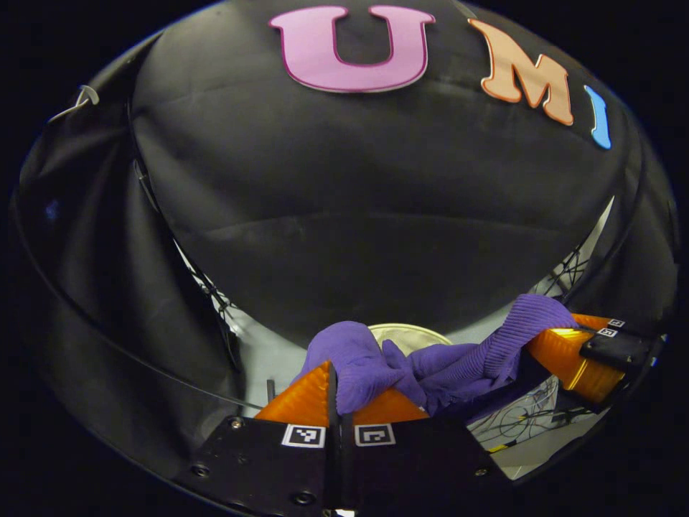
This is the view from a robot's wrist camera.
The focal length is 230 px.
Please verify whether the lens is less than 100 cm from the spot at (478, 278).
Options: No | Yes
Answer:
Yes
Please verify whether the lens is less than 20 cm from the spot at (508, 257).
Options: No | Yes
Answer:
No
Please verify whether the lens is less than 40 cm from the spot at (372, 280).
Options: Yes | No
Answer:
No
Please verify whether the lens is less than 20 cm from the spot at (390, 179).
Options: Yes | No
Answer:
No
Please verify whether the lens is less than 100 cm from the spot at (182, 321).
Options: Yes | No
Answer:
Yes
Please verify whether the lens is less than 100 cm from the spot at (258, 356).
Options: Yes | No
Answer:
Yes
